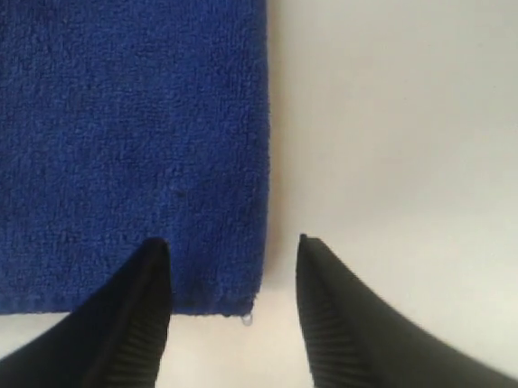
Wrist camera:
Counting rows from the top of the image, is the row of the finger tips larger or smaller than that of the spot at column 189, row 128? larger
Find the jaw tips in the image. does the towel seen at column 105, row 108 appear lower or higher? higher
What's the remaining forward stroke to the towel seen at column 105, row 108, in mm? 26
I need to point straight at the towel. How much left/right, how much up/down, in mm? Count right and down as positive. [-37, -38]
